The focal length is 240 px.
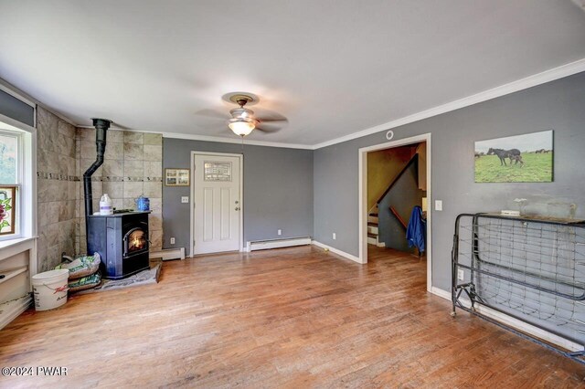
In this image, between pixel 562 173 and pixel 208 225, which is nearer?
pixel 562 173

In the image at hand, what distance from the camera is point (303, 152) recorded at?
5.64 meters

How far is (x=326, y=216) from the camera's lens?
5.28 metres

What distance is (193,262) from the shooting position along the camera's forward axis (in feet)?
14.2

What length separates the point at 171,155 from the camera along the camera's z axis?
4.50m

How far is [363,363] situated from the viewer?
182 cm

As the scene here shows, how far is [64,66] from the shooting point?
202 cm

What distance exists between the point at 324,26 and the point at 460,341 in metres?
2.73

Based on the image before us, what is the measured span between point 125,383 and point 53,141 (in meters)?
3.26

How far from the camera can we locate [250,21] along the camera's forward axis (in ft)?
4.77

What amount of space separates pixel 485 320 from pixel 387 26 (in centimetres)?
278

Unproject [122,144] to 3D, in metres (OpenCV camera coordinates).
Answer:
(-2.96, -0.87, 4.18)

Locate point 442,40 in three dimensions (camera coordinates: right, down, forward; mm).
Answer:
(1024, -1049, 1631)

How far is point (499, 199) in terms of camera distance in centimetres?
244

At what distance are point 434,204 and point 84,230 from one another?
530 cm

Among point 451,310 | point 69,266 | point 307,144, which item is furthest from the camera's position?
point 307,144

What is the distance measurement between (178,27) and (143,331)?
2519 millimetres

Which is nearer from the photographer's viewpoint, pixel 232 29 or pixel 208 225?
pixel 232 29

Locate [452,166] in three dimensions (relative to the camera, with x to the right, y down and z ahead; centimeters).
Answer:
(191, -33, 285)

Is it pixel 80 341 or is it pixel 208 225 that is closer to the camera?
pixel 80 341

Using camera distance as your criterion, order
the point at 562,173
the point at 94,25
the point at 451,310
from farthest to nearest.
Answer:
1. the point at 451,310
2. the point at 562,173
3. the point at 94,25

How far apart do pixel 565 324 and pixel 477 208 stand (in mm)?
1148

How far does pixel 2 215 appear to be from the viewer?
8.08ft
